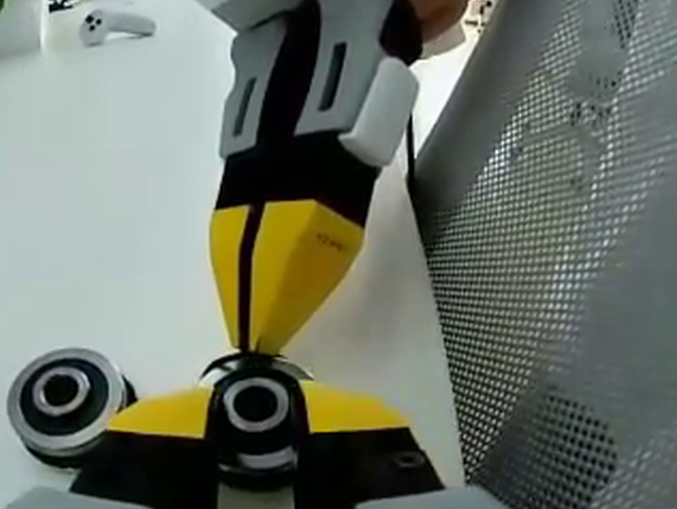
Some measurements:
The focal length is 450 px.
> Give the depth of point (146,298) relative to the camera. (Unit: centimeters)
Its depth is about 18.3 cm.
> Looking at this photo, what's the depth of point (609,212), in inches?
Roughly 6.6 in.
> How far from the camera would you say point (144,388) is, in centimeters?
Somewhere near 14.8 cm.
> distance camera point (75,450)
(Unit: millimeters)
Its depth is about 109 mm.
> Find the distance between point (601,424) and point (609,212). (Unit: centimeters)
Straight line: 8.6 cm.
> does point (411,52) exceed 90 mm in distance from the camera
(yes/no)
Yes.
